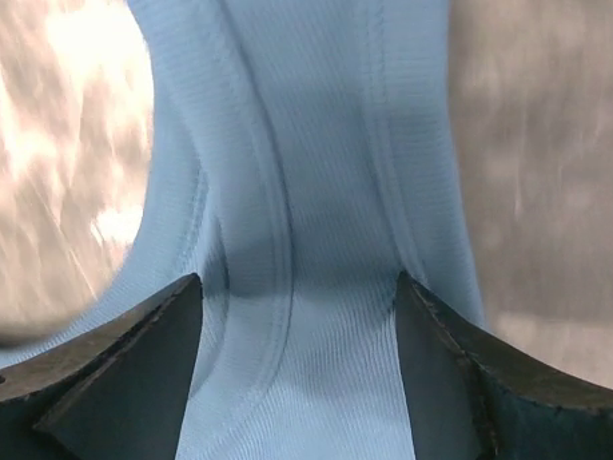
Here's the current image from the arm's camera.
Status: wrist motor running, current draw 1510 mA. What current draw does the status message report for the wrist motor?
The wrist motor's current draw is 1510 mA.
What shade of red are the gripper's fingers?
They're not red; they're black.
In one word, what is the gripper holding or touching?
Fabric
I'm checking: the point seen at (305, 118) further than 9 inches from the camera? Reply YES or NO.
NO.
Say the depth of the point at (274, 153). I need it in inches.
Approximately 5 inches.
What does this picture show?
A close-up of a light blue piece of fabric with stitched edges between two dark gripper fingers, above a mottled brownish-grey surface.
